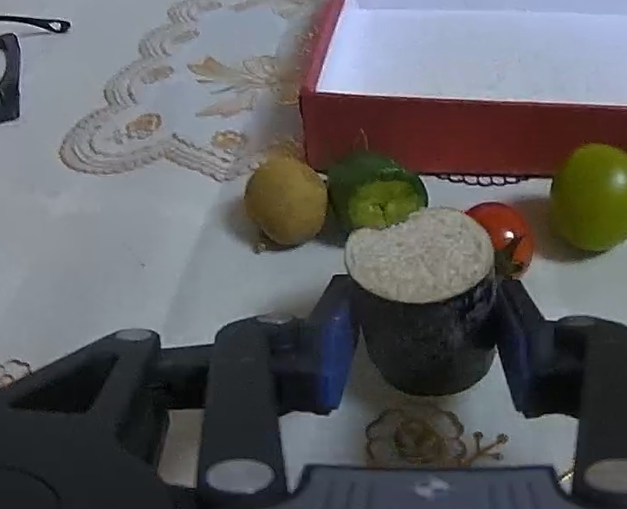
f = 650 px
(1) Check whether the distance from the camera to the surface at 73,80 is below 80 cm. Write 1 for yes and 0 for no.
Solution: 1
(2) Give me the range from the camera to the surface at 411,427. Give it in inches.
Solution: It's 6.4 in away.
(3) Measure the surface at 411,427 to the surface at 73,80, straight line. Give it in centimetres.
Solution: Around 27.0 cm.
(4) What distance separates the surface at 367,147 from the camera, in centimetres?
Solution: Roughly 23.9 cm from the viewpoint.
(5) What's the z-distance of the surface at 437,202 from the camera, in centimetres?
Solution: Close to 23.0 cm.
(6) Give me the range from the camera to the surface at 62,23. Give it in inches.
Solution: It's about 15.1 in away.
